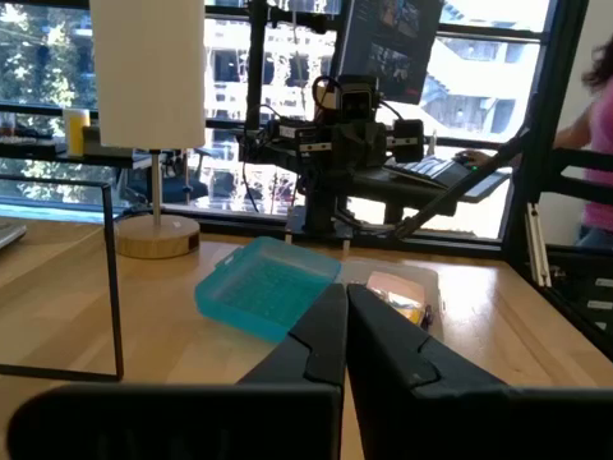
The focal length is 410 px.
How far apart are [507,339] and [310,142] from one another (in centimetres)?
37.1

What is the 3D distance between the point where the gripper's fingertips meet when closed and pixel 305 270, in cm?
51.0

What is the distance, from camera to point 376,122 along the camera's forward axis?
600mm

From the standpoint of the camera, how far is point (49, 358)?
1.277 ft

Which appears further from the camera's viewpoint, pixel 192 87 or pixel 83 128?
pixel 83 128

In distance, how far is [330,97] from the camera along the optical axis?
0.627 meters

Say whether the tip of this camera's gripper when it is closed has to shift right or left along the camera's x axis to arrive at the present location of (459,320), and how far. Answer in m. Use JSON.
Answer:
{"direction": "right", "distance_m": 0.185}

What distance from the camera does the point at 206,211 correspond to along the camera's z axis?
853mm

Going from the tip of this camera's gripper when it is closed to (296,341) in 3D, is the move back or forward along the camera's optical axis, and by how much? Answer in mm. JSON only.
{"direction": "back", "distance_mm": 37}

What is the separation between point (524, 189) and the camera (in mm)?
718

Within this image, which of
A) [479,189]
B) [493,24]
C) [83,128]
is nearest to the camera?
[479,189]

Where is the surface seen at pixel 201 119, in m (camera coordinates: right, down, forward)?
(-0.161, -0.169, 0.634)

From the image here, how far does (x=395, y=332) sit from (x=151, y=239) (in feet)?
2.008

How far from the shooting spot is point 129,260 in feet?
2.063

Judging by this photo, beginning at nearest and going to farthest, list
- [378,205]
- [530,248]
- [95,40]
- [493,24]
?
1. [95,40]
2. [530,248]
3. [378,205]
4. [493,24]

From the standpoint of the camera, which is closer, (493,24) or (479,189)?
(479,189)

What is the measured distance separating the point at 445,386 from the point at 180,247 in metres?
0.639

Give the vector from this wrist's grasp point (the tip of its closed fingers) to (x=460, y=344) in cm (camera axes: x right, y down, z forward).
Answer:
(16.6, 11.1, 36.2)

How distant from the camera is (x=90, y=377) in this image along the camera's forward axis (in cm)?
36.8

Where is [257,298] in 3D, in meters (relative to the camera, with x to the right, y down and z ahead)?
(-0.059, 0.083, 0.500)

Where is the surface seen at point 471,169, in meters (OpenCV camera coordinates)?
(0.301, -0.110, 0.749)

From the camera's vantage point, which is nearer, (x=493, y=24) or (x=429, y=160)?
(x=429, y=160)

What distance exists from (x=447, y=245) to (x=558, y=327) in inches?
10.26

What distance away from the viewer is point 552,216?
817 millimetres

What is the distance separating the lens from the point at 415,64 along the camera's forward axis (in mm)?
1275

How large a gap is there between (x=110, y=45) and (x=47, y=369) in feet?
1.373

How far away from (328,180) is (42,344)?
0.492 m
